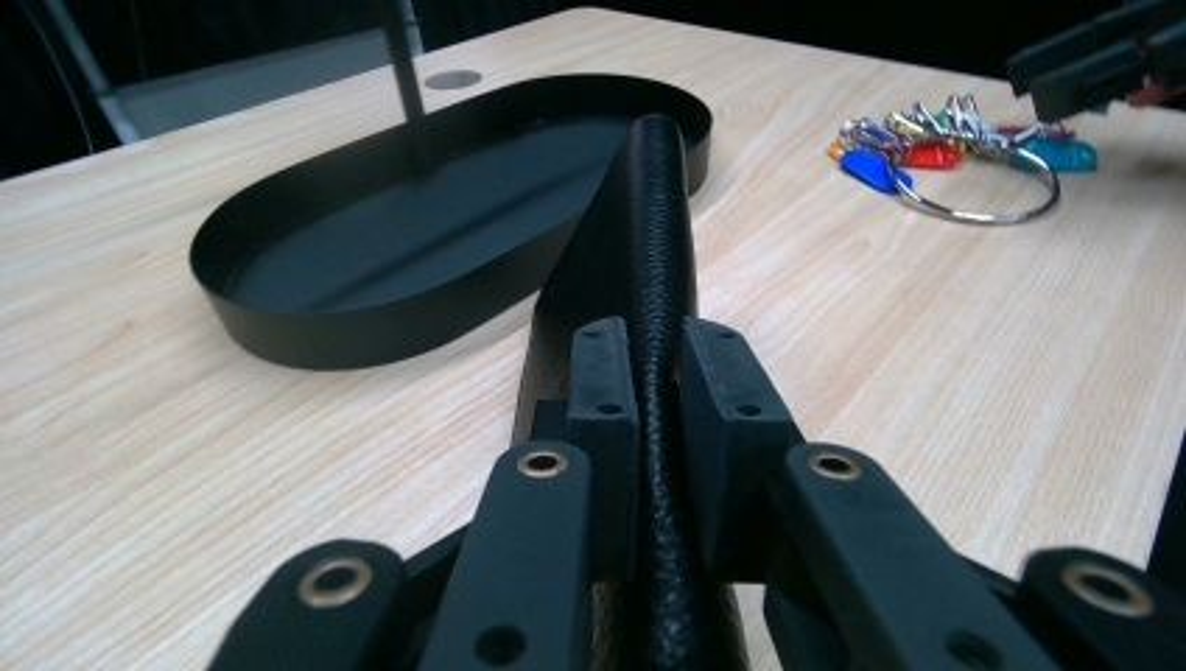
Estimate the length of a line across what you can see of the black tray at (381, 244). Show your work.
Actual size ≈ 27.6 cm
Edges: (217, 312), (709, 125)
Size in pixels = sqrt((709 - 217)^2 + (312 - 125)^2) = 526 px
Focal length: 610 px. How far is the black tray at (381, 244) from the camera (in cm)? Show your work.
Distance = focal length * actual size / size in pixels = 610 * 27.6 / 526 = 32.0 cm
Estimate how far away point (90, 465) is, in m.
0.218
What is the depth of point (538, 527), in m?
0.061
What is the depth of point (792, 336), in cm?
25.5
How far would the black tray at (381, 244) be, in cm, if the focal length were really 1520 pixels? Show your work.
Distance = focal length * actual size / size in pixels = 1520 * 27.6 / 526 = 79.8 cm
